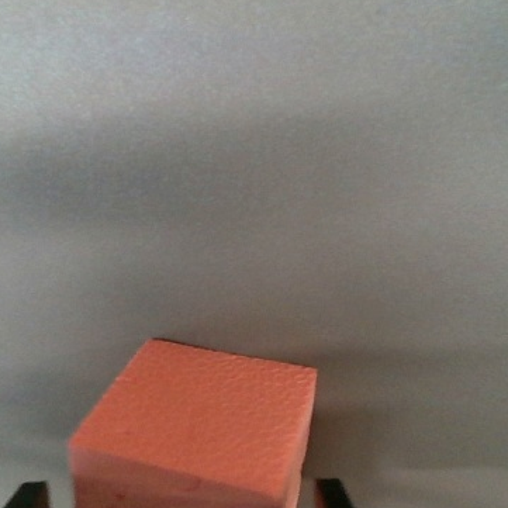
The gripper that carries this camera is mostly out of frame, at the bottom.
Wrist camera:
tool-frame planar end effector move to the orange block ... 3 mm to the right, 24 mm up.
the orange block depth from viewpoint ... 139 mm.
